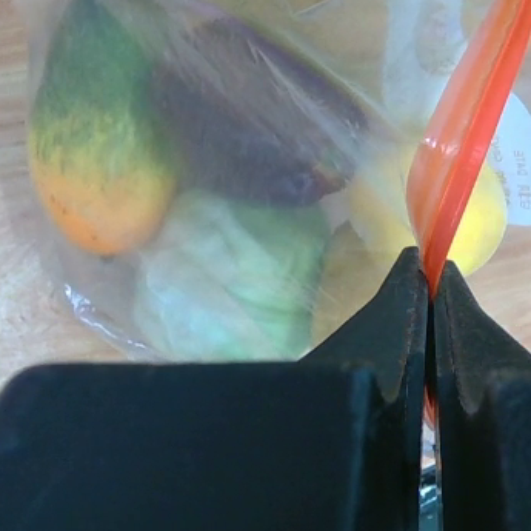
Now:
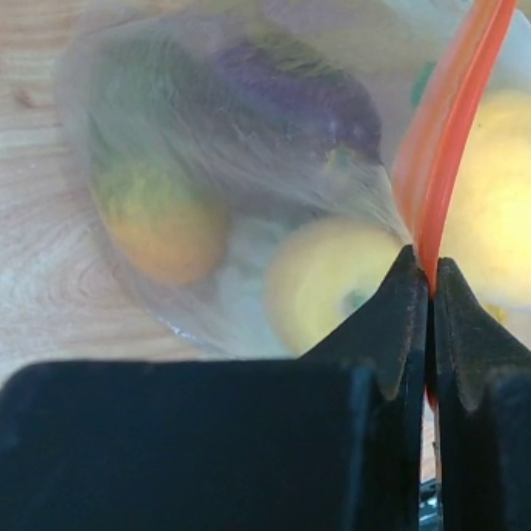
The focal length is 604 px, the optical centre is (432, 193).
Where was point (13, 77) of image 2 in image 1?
out of view
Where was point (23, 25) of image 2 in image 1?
out of view
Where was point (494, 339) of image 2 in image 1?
on the gripper
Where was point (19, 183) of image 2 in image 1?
out of view
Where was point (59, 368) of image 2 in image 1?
on the gripper
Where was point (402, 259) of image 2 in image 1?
on the gripper
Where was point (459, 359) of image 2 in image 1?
on the gripper
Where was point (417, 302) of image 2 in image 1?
on the gripper
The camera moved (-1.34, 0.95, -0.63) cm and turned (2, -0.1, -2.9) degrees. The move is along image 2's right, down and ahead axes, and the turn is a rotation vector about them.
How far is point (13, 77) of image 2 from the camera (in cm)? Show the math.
In image 1: out of view, so can't triangulate
Depth ≈ 29.0 cm
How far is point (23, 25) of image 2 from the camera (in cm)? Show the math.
In image 1: out of view, so can't triangulate
Depth ≈ 29.3 cm
